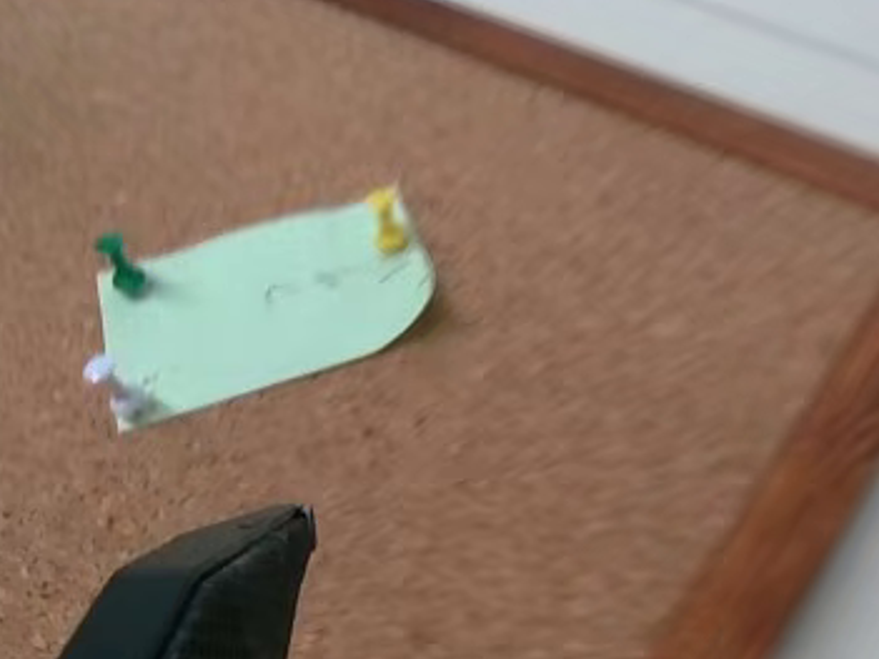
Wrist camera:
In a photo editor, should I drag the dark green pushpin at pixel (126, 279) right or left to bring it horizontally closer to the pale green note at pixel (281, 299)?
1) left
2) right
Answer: 2
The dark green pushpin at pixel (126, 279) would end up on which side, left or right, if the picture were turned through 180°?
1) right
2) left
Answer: 1
